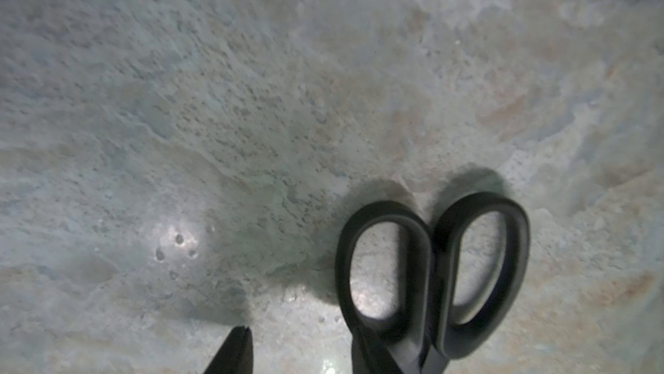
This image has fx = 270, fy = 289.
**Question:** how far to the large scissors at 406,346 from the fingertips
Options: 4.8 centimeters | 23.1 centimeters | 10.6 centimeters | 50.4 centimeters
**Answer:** 4.8 centimeters

